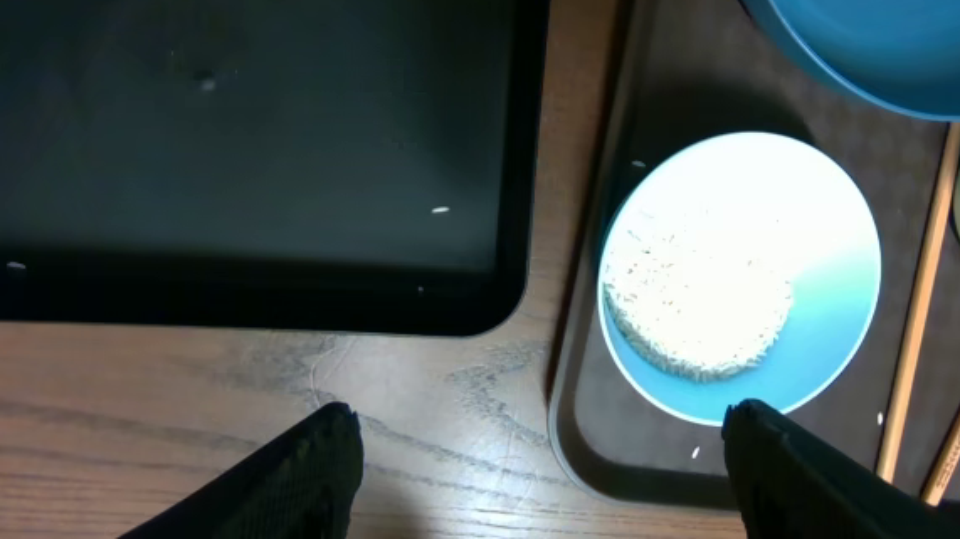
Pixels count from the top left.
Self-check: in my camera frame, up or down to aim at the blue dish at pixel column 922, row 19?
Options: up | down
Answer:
up
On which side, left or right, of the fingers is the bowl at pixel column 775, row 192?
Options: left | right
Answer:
right
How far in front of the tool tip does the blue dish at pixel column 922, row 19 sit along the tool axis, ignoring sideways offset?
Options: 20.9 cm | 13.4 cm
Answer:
20.9 cm
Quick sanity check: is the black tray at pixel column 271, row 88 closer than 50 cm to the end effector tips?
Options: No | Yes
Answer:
Yes
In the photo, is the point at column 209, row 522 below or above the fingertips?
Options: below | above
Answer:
below
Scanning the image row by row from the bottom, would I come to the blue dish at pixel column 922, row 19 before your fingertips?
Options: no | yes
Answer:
no
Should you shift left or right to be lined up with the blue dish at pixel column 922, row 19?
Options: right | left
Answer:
right
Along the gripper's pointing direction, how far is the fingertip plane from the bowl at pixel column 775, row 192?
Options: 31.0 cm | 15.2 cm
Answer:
15.2 cm
